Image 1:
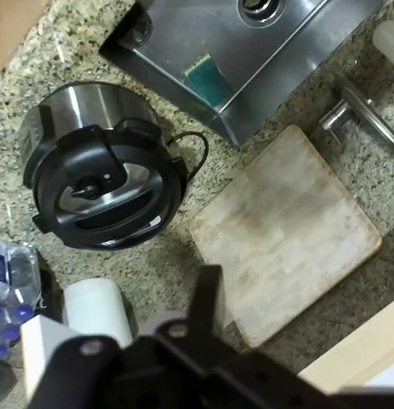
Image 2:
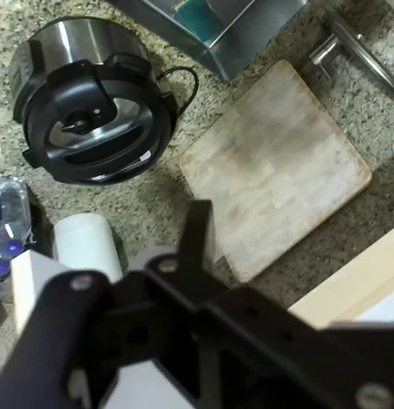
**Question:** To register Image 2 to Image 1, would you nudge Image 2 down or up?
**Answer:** down

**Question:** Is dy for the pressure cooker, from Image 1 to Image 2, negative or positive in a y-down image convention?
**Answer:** negative

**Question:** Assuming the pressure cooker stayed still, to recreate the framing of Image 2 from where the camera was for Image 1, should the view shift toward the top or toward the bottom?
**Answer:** toward the bottom

